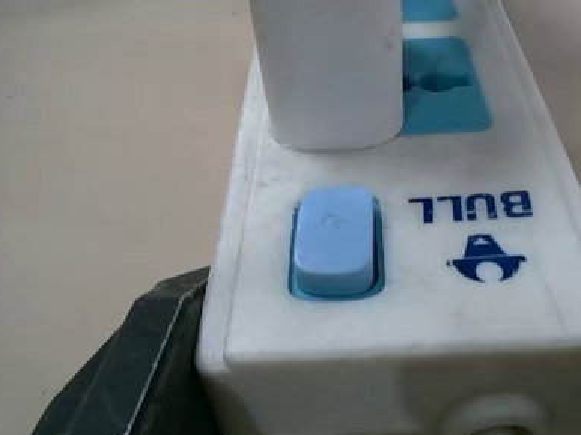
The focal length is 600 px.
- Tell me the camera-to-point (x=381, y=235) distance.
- Point (x=381, y=235) lies at roughly 8.4 centimeters from the camera.
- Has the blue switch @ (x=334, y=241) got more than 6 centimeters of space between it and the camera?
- yes
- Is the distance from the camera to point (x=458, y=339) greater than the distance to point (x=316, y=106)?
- no
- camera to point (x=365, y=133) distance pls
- Measured from the camera, point (x=365, y=133) is 9.7 centimeters away.
